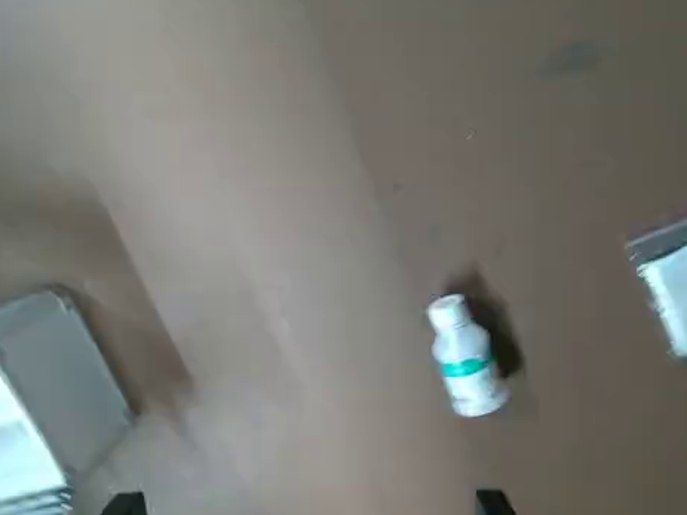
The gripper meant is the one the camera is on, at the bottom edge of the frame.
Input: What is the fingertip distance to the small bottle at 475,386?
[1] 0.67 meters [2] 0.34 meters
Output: 2
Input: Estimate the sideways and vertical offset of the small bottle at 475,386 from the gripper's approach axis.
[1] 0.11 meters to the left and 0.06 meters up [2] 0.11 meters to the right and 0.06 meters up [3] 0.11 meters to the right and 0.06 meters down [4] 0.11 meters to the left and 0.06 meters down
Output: 3
